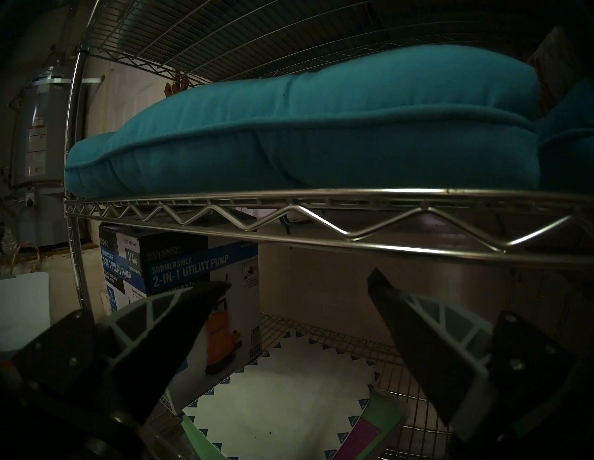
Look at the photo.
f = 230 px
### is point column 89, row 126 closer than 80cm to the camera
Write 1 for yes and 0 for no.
0

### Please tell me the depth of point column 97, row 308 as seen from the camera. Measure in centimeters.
154.9cm

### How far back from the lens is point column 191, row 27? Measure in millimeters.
388mm

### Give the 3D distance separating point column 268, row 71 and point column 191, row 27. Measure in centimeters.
25.2cm

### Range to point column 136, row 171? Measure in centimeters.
17.2cm

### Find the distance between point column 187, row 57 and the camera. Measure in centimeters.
50.4cm

